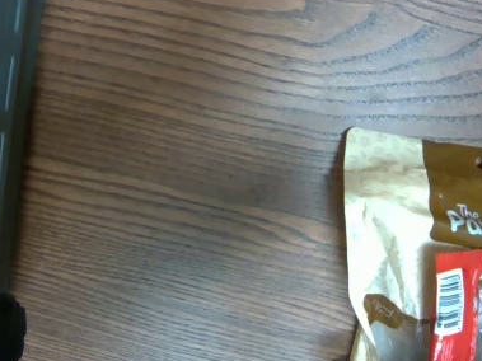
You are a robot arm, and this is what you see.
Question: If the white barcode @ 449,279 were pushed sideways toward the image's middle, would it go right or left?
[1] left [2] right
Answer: [1]

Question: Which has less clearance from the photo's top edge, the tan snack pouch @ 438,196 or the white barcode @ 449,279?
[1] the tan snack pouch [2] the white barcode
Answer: [1]

